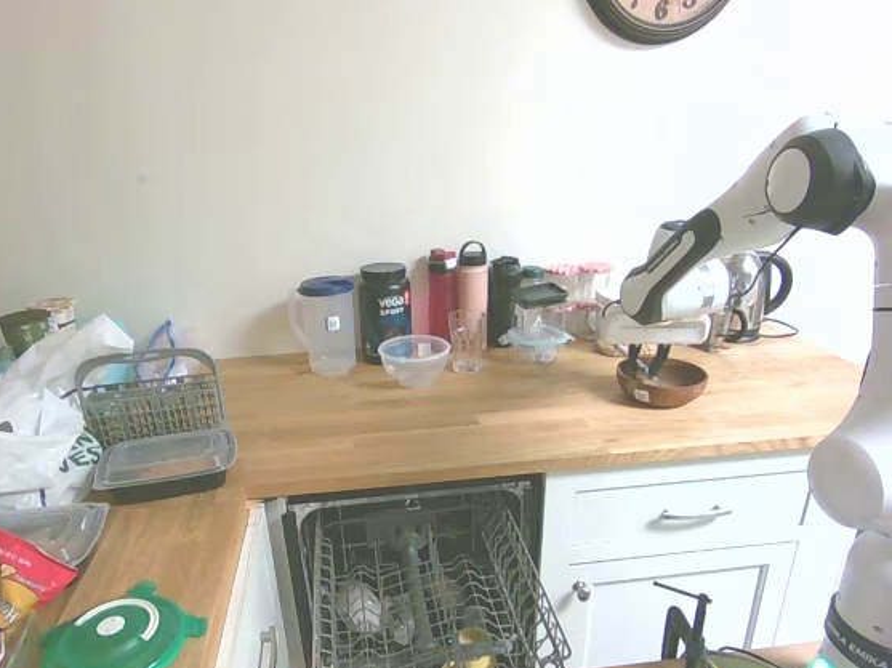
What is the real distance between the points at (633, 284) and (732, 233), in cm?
19.4
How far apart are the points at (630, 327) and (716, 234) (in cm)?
35.9
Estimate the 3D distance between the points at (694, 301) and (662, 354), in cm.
24.9
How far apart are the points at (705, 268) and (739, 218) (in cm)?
19.0
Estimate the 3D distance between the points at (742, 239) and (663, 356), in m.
0.43
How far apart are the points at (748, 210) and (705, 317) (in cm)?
37.8
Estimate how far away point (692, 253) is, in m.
0.92
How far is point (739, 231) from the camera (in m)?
0.87
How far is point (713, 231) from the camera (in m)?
0.89
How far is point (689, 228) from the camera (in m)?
0.92
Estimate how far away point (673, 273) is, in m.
0.97
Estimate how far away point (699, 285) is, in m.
1.04
